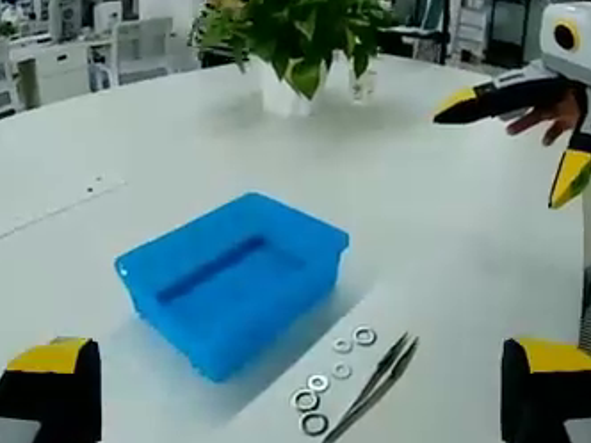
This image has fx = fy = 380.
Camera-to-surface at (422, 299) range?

0.334 m

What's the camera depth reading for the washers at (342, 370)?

0.268 m

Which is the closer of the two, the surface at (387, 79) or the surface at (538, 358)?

the surface at (538, 358)

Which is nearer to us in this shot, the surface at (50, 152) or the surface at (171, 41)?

the surface at (50, 152)

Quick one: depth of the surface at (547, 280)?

0.347 m

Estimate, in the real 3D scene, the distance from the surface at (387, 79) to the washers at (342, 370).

1.139 m

